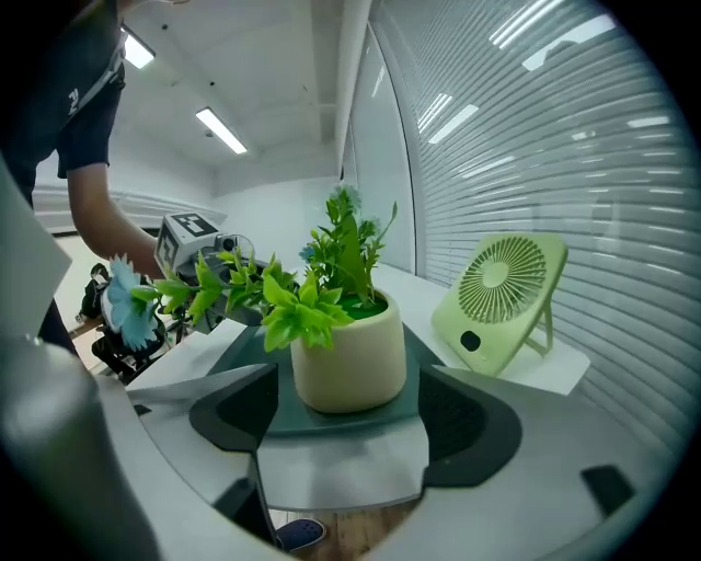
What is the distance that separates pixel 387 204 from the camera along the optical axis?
0.89 meters

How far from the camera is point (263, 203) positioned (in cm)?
305.3

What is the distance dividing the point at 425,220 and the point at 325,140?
12.135 feet

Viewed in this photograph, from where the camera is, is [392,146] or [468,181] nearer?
[468,181]

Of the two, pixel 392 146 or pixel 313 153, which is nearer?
pixel 392 146

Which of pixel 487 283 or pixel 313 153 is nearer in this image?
pixel 487 283

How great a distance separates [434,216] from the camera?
1.719 feet

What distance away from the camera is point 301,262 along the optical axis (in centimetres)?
343.9

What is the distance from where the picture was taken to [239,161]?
9.044ft

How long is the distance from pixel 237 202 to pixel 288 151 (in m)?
1.54

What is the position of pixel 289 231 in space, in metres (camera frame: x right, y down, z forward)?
(-1.245, -1.035, 3.260)

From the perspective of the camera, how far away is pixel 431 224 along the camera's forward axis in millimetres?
551

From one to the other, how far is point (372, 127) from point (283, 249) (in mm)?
2945

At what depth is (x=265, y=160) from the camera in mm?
2840

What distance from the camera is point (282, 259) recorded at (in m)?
3.37

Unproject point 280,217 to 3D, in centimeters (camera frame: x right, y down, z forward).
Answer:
(-142.2, -132.8, 316.9)

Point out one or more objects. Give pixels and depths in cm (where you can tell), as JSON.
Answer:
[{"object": "fan", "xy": [503, 301], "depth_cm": 14.8}, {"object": "pot", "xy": [348, 356]}]

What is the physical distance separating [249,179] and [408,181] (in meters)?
3.77
